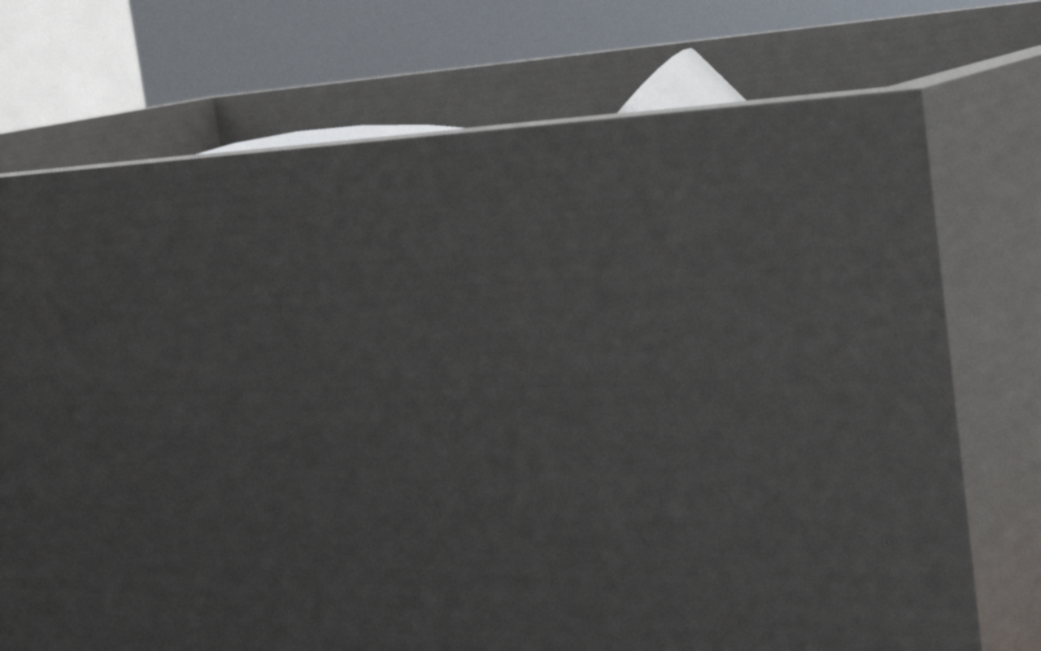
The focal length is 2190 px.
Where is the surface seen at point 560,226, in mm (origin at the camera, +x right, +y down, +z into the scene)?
(7, -16, 360)

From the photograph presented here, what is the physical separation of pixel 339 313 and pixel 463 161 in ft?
0.13

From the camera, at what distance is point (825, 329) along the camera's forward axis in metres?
0.34

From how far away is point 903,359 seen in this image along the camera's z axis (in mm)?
332

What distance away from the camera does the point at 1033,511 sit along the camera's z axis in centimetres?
35.4

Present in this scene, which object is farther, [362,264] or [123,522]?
[123,522]

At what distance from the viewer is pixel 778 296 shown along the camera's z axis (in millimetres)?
341

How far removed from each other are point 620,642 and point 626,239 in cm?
6.9

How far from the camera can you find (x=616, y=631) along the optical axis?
0.37 m

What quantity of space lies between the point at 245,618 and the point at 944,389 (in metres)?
0.15

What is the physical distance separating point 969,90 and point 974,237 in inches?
0.89

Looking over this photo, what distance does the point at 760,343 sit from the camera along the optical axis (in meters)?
0.34

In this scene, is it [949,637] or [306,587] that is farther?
[306,587]

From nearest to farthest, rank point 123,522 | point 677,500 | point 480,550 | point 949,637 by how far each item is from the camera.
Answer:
1. point 949,637
2. point 677,500
3. point 480,550
4. point 123,522

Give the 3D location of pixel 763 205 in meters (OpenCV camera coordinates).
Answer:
(0.038, -0.019, 0.339)

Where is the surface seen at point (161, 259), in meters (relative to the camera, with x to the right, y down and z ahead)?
(-0.067, -0.012, 0.410)

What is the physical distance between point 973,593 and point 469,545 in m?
0.09

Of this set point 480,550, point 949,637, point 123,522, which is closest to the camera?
point 949,637

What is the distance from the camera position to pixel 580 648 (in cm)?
37.5

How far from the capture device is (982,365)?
338mm

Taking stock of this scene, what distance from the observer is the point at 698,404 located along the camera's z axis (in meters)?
0.35

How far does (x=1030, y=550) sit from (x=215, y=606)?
15.7cm

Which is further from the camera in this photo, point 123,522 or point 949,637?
point 123,522
